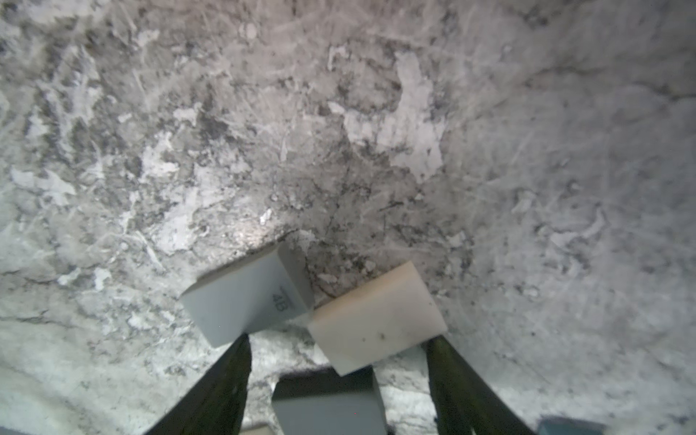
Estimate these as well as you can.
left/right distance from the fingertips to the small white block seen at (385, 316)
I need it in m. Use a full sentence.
For the fingers to line up with the small white block seen at (385, 316), the hand should shift 0.015 meters to the right.
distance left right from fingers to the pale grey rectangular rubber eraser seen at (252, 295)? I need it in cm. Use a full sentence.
Centering the tool tip on the pale grey rectangular rubber eraser seen at (252, 295) calls for a sideways translation of 3.2 centimeters to the left.
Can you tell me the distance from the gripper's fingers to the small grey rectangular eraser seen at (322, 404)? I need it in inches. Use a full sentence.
The small grey rectangular eraser seen at (322, 404) is located 0.9 inches from the end effector's fingertips.
